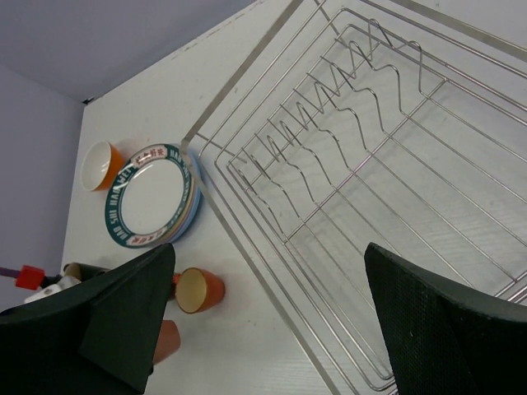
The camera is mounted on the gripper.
1. Distance, please: fingertips to the orange mug at column 200, row 290.
Options: 33 cm | 68 cm
33 cm
2. distance left right from fingers to the dish rack at column 363, row 139?
Options: 12 cm right | 12 cm left
12 cm right
3. Measured only along the gripper's pointing direction, how far away from the fingertips is the dish rack at column 363, row 139?
Options: 13 cm | 25 cm | 7 cm | 48 cm
25 cm
